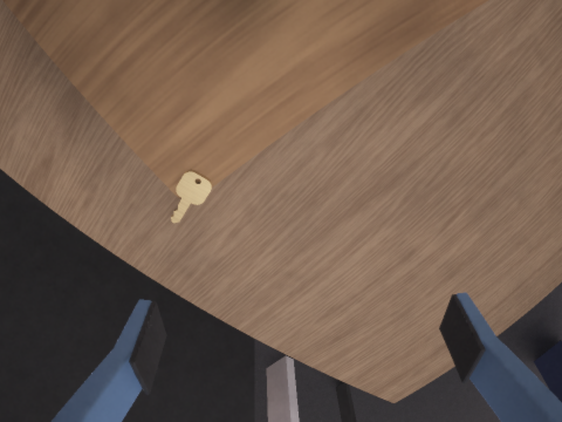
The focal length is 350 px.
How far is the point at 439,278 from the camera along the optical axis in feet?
0.910

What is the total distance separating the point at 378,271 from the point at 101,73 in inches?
9.53

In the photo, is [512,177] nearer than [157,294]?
Yes

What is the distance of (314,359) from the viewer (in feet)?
1.052

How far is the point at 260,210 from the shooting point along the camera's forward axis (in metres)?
0.235

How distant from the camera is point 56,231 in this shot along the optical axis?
0.545 metres

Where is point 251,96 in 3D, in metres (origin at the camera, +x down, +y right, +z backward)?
(-0.066, -0.017, -0.197)

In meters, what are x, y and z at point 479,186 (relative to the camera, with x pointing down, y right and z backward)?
(-0.018, 0.148, -0.235)

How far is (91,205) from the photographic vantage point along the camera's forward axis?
0.743 feet

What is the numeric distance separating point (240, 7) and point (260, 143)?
0.269 ft

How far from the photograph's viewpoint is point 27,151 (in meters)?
0.202

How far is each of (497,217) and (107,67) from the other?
301 millimetres

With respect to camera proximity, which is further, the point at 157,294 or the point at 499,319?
the point at 157,294

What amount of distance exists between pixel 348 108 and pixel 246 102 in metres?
0.061

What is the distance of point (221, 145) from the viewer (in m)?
0.211

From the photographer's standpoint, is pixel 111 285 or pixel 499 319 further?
pixel 111 285

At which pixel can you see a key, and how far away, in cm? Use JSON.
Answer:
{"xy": [191, 192], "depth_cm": 22.2}

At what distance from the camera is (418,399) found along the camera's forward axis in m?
1.887
